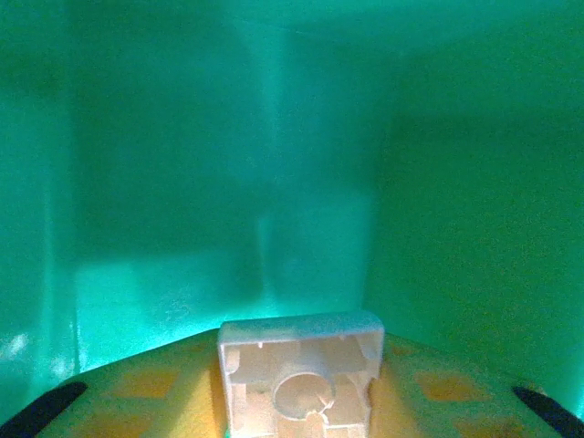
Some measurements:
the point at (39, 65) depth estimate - 8.9 cm
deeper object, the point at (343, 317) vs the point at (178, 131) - the point at (178, 131)
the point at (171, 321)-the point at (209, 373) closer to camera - the point at (209, 373)
